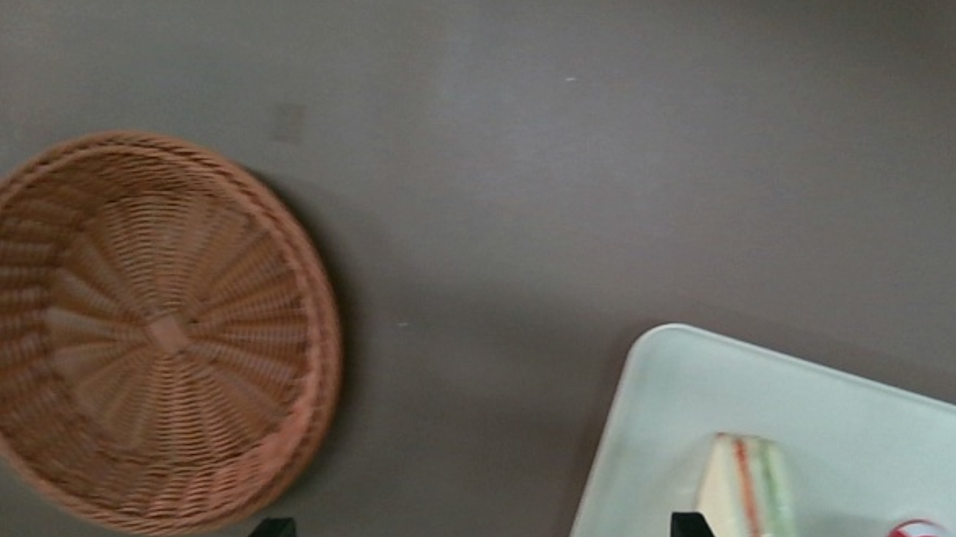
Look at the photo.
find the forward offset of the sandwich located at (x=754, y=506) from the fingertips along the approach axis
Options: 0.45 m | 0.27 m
0.27 m
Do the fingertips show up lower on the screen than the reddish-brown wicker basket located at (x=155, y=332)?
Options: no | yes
yes
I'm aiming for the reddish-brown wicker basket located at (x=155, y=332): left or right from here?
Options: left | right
left
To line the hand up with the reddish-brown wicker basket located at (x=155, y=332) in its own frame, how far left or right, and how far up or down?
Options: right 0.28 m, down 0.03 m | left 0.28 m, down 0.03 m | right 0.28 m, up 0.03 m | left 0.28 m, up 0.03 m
left 0.28 m, down 0.03 m
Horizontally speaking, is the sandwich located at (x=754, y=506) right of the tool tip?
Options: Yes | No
Yes
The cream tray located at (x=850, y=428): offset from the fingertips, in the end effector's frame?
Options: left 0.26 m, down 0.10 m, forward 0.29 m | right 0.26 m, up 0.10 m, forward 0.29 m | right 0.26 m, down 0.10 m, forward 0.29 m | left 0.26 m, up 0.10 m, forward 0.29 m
right 0.26 m, down 0.10 m, forward 0.29 m
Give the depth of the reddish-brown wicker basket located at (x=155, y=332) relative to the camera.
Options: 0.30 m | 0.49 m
0.49 m
